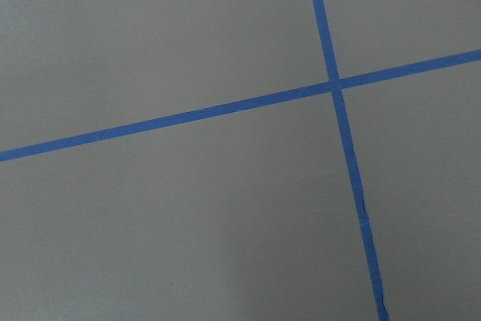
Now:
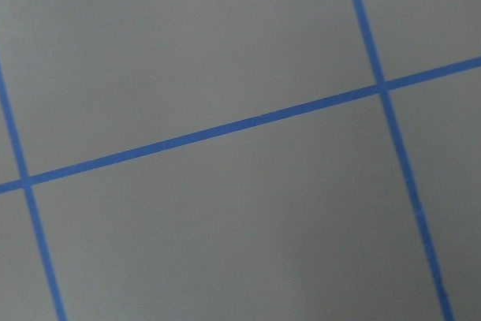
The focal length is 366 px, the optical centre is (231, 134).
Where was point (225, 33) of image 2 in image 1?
[169, 17]
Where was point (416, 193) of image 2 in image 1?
[364, 203]
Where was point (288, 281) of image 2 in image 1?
[222, 287]
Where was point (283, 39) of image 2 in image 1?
[231, 27]
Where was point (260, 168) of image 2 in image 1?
[199, 165]
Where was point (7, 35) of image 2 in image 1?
out of view
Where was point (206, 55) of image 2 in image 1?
[148, 40]
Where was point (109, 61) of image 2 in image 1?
[45, 40]
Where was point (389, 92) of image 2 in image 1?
[343, 91]
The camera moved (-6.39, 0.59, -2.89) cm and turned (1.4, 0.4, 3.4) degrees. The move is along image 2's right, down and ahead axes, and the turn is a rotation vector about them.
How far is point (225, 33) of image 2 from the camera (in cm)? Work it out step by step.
Match in image 1: (169, 17)
Lens distortion: small
With the camera's turn undone = (169, 17) rotated by (-1.4, -0.4, -3.4) degrees = (160, 31)
Parallax in x = 160 - 225 = -65 px
Pixels from centre = 160 - 231 = -71 px
Depth = (focal length × move right - pixels from centre × move ahead) / parallax = (366 × (-6.39) - (-71) × (-2.89)) / (-65) = (-2338.74 - 205.19) / (-65) = -2543.93 / (-65) = 39.1 cm
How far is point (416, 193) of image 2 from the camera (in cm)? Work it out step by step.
Match in image 1: (364, 203)
Lens distortion: small
With the camera's turn undone = (364, 203) rotated by (-1.4, -0.4, -3.4) degrees = (366, 204)
Parallax in x = 366 - 416 = -50 px
Pixels from centre = 366 - 231 = 135 px
Depth = (focal length × move right - pixels from centre × move ahead) / parallax = (366 × (-6.39) - 135 × (-2.89)) / (-50) = (-2338.74 - (-390.15)) / (-50) = -1948.59 / (-50) = 39.0 cm
